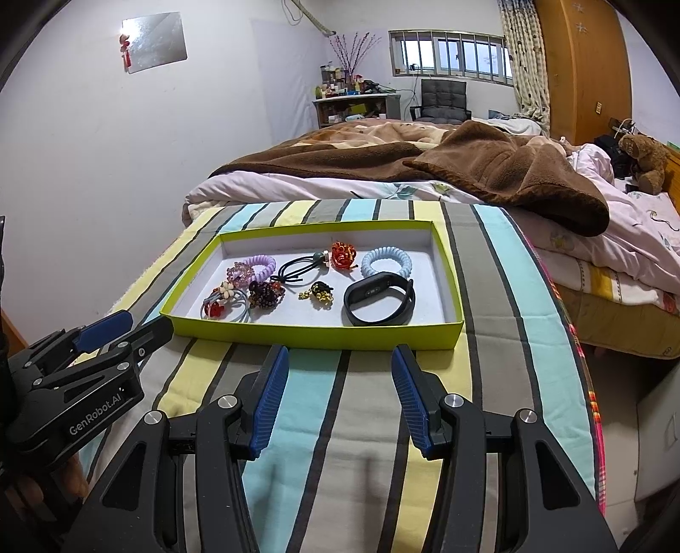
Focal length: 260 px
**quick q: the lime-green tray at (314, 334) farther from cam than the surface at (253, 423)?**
yes

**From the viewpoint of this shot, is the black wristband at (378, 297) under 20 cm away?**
no

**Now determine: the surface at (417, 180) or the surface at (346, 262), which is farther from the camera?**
surface at (417, 180)

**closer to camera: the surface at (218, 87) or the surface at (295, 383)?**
surface at (295, 383)

